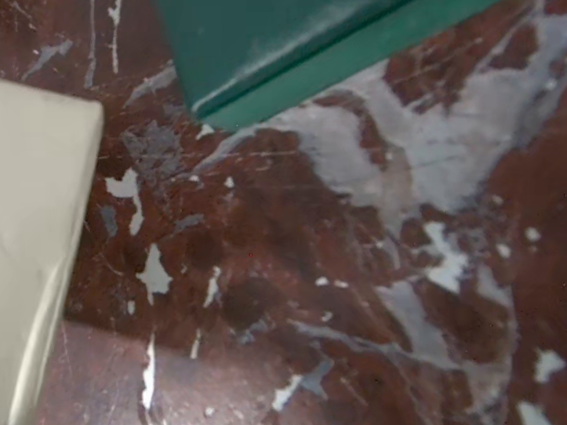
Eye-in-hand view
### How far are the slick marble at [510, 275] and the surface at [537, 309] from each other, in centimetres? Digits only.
0.7

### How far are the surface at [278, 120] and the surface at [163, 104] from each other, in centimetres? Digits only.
3.1

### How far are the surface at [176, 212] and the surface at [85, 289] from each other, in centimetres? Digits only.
3.7

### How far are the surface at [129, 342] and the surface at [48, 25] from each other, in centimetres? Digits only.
9.3

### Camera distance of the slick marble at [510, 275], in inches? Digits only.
4.7

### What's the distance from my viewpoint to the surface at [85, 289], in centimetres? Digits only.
14.7

